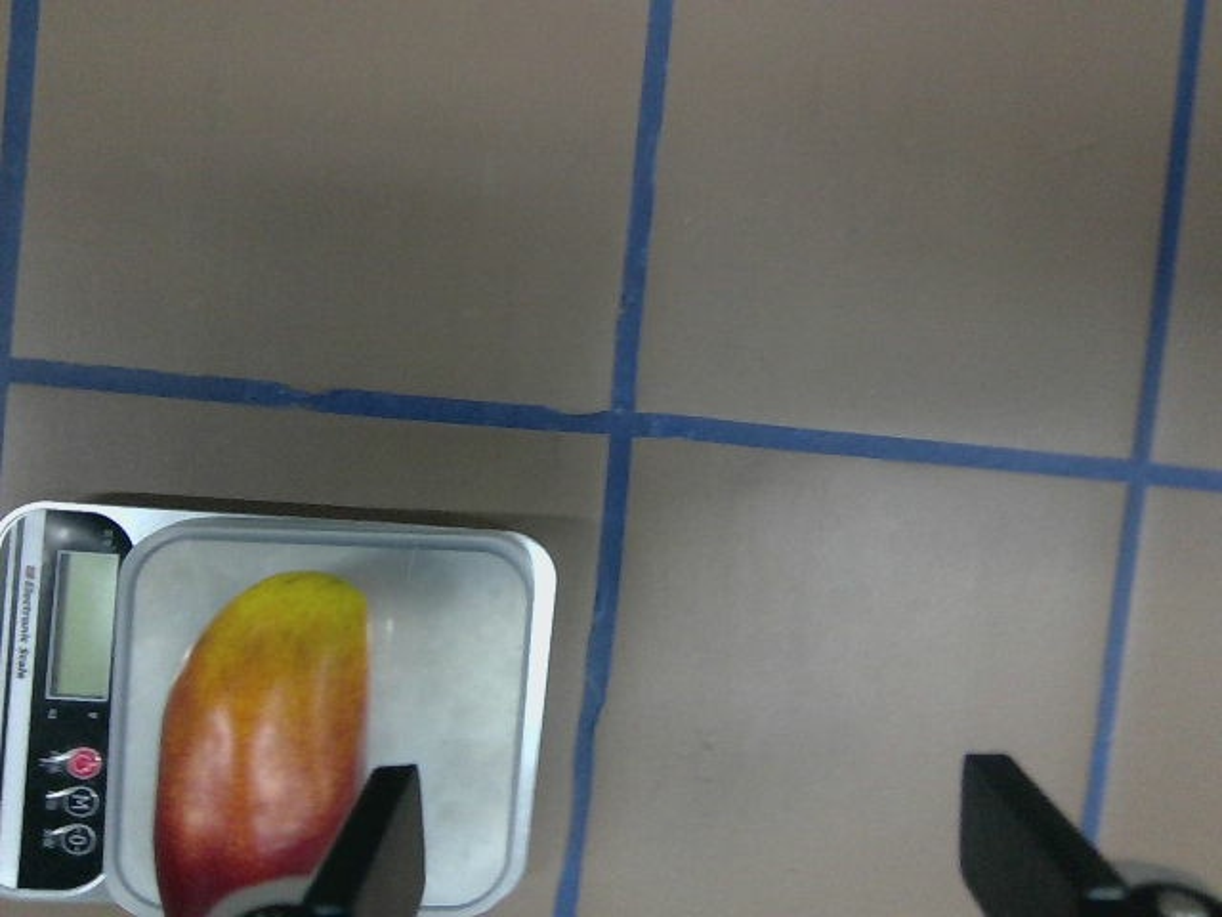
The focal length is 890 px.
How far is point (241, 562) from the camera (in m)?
0.320
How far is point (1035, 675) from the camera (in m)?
0.401
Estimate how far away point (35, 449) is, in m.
0.342
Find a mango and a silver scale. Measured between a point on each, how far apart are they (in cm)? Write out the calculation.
Mango: at (260, 772), depth ≈ 28.6 cm
Silver scale: at (111, 587), depth ≈ 32.7 cm
Gap in the image plane ≈ 9.0 cm
Depth gap = 32.7 − 28.6 = 4.1 cm
Total distance = √(gap in the image plane² + depth gap²) = √(9.0² + 4.1²) = 9.9 cm
